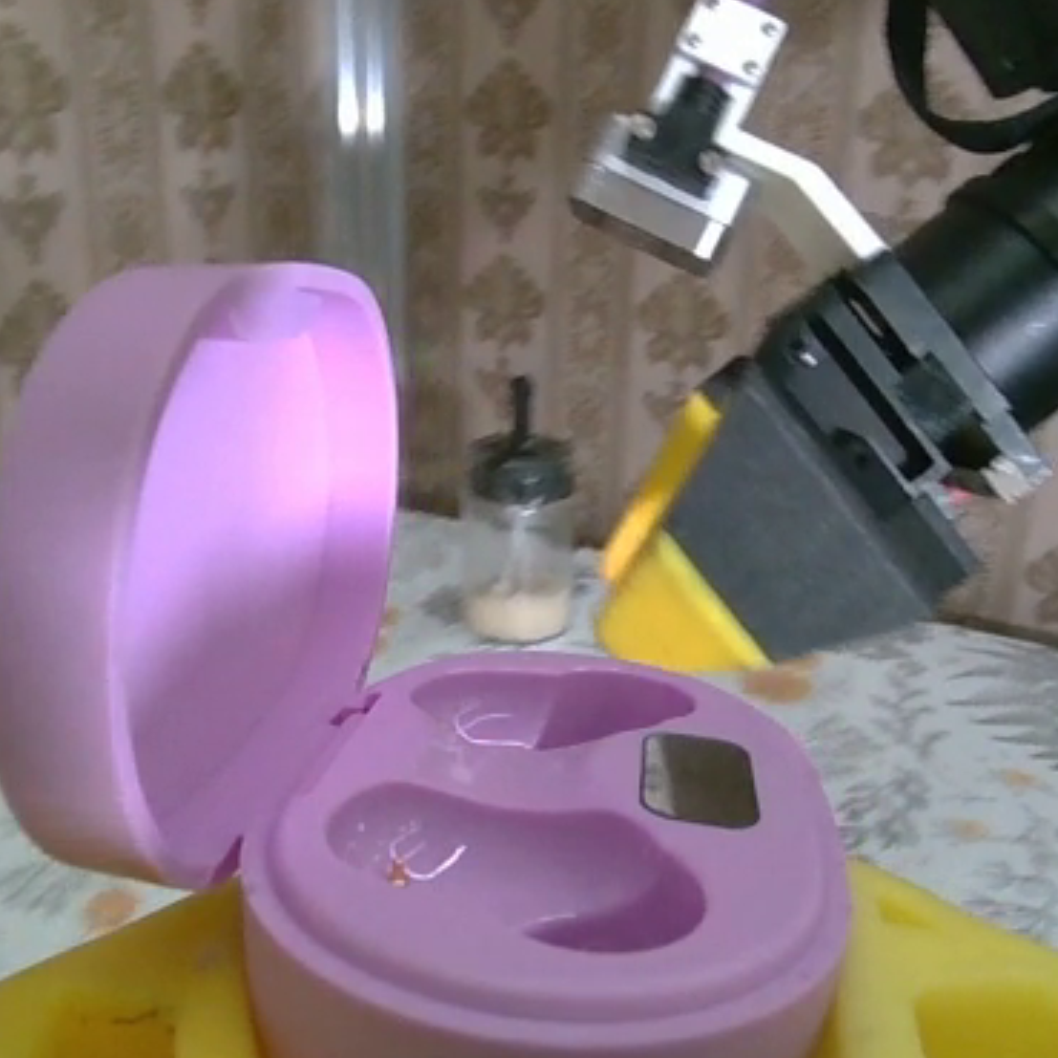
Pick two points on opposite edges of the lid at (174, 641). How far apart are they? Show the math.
Physical size ≈ 3.7 cm
Endpoints: (147, 879), (219, 267)
Size in the image = √((219 - 147)² + (879 - 267)²) = 616 px
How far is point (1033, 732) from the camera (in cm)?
57.2
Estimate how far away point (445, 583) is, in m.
0.733
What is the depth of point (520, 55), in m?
0.777
